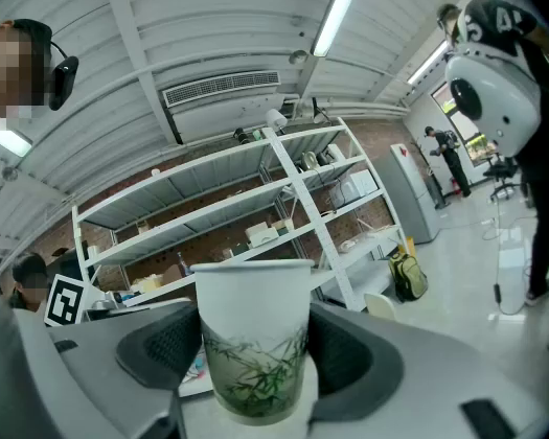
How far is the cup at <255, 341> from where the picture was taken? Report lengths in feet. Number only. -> 0.2
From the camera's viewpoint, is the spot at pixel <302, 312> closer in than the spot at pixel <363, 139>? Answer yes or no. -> Yes.
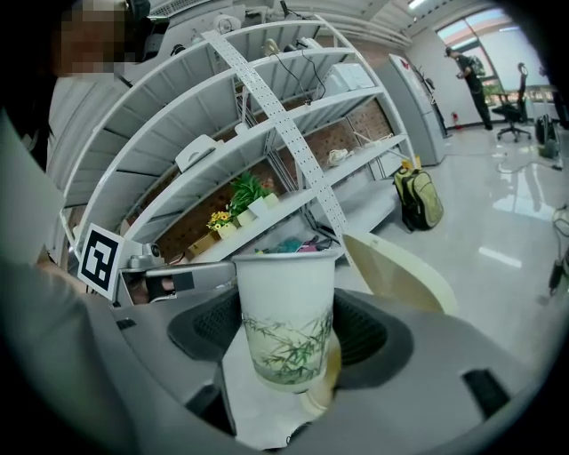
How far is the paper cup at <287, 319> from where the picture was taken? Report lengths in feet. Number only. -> 0.2
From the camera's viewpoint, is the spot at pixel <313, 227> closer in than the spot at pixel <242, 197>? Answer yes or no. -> No.
